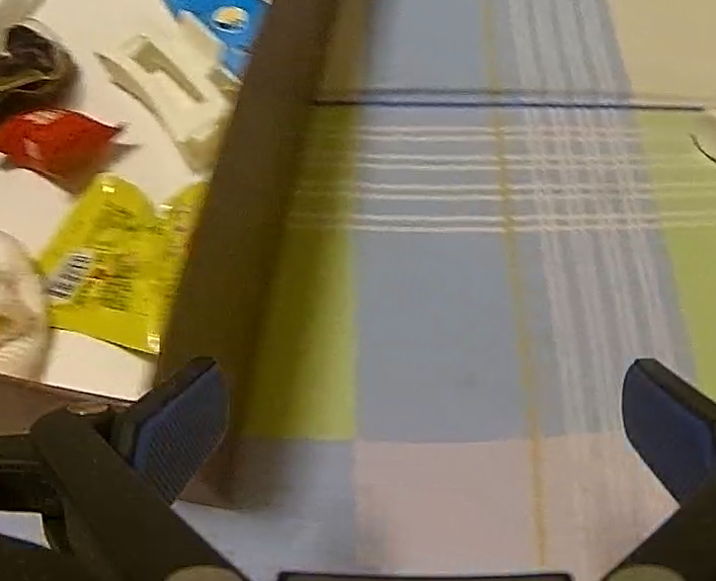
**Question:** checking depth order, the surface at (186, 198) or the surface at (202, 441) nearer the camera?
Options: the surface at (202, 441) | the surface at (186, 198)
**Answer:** the surface at (202, 441)

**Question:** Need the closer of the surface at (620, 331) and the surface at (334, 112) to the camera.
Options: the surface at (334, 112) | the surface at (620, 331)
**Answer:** the surface at (620, 331)

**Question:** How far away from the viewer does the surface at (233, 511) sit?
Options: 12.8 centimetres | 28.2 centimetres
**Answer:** 28.2 centimetres

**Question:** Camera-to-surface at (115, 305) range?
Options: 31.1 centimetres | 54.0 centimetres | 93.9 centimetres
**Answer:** 31.1 centimetres

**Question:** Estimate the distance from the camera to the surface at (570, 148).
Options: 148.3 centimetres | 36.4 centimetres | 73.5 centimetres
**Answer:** 36.4 centimetres

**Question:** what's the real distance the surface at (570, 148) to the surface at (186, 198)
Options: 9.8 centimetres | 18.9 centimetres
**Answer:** 18.9 centimetres

